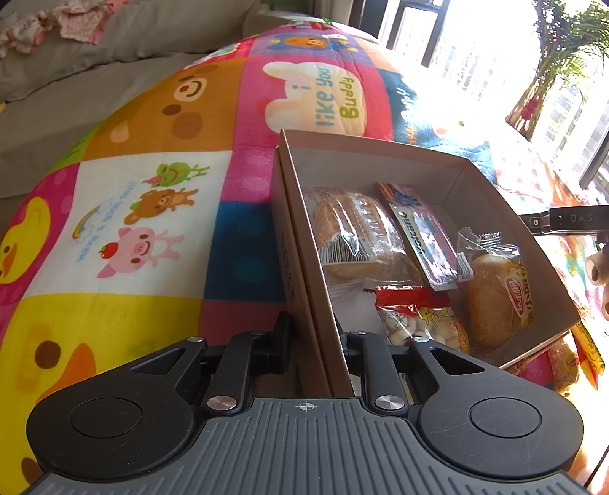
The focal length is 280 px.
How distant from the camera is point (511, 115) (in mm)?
1377

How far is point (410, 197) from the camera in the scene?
252mm

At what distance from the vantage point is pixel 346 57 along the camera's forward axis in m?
0.376

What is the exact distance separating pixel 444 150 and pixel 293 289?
0.337 m

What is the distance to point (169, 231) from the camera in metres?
0.205

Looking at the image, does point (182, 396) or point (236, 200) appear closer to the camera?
point (182, 396)

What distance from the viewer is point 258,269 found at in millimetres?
196

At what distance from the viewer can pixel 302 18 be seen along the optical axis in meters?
0.597

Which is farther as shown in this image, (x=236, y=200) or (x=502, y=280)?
(x=236, y=200)

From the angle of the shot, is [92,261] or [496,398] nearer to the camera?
[496,398]

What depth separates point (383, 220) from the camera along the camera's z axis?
0.660ft

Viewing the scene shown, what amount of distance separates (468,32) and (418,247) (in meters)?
2.932

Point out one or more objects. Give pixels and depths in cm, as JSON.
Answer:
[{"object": "box", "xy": [304, 244], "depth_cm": 12.9}, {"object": "mat", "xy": [152, 190], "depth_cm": 25.4}]

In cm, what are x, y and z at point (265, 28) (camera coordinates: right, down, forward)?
(-13.5, -74.7, 73.0)

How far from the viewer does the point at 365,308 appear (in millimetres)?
165

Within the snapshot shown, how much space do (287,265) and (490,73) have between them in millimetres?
2719

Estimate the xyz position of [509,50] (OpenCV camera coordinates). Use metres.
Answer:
(1.673, -1.653, 1.422)

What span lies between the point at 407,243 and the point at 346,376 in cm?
14.7
